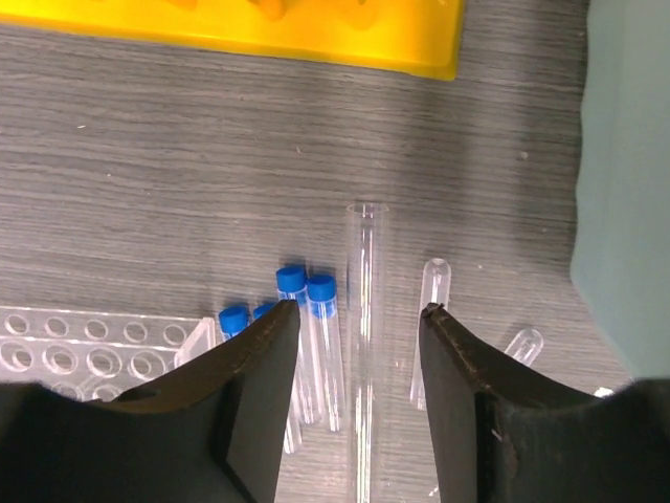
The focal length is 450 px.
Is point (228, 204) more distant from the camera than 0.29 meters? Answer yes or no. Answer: No
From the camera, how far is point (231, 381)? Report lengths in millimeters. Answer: 82 millimeters
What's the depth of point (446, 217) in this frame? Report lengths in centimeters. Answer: 19.9 centimeters
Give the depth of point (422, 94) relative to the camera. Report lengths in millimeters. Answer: 184 millimeters
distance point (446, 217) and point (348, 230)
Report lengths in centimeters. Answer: 4.4 centimeters
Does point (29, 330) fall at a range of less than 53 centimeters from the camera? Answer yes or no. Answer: Yes
